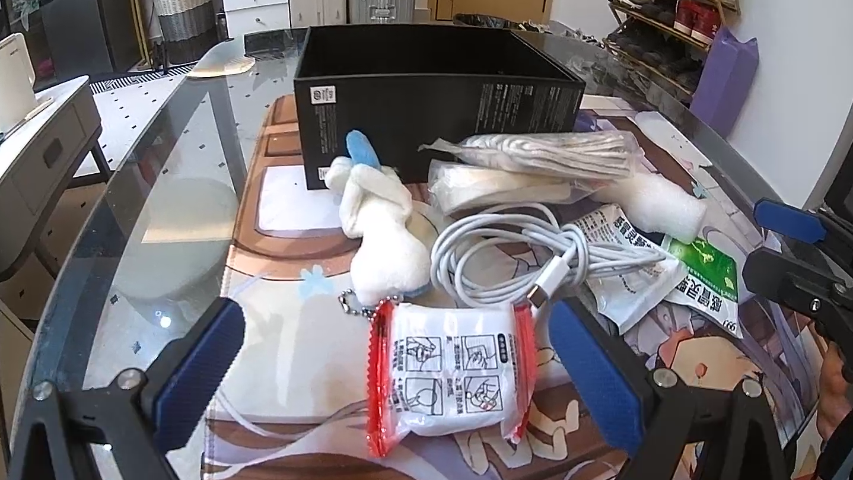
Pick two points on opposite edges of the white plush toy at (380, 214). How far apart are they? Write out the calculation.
Actual size ≈ 3.9 cm
Edge pixels: (341, 224), (413, 206)
Size in pixels = √((413 − 341)² + (224 − 206)²) = 74 px
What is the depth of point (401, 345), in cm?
12.5
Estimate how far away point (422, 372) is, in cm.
11.7
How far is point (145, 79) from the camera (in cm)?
155.3
